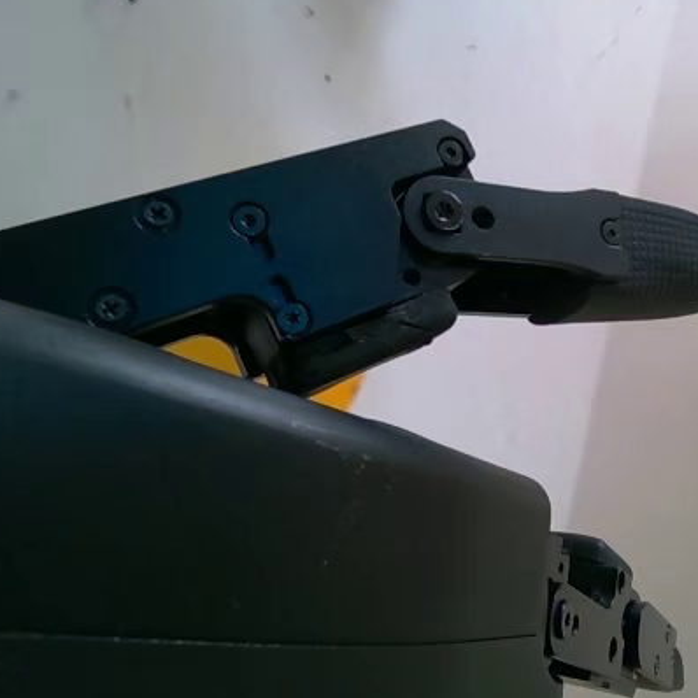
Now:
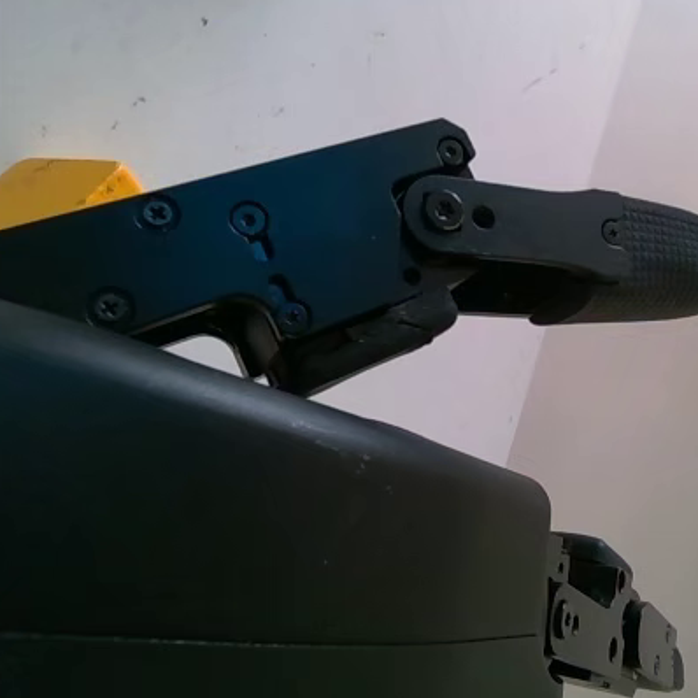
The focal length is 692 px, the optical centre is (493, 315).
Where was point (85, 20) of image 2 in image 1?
[232, 100]
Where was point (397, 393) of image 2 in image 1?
[498, 392]
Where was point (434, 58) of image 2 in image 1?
[516, 56]
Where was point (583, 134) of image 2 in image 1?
[641, 97]
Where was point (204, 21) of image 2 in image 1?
[327, 73]
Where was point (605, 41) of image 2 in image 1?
out of view
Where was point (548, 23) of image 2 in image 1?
out of view
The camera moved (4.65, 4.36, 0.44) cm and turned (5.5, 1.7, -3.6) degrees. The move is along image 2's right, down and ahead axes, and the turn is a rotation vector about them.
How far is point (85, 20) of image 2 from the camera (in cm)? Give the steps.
Match in image 1: (232, 100)
Lens distortion: small
Corrected for the turn = (232, 100) rotated by (-5.5, -1.7, 3.6) degrees = (227, 153)
Shift in x = 227 − 85 = 142 px
Pixels from centre = 227 − 493 = -266 px
Depth = (focal length × move right − pixels from centre × move ahead) ÷ shift = (692 × 4.65 − (-266) × 0.44) ÷ 142 = (3217.8 − (-117.04)) ÷ 142 = 3334.84 ÷ 142 = 23.5 cm
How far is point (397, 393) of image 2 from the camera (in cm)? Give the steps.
Match in image 1: (498, 392)
Lens distortion: small
Corrected for the turn = (498, 392) rotated by (-5.5, -1.7, 3.6) degrees = (470, 460)
Shift in x = 470 − 397 = 73 px
Pixels from centre = 470 − 493 = -23 px
Depth = (focal length × move right − pixels from centre × move ahead) ÷ shift = (692 × 4.65 − (-23) × 0.44) ÷ 73 = (3217.8 − (-10.12)) ÷ 73 = 3227.92 ÷ 73 = 44.2 cm
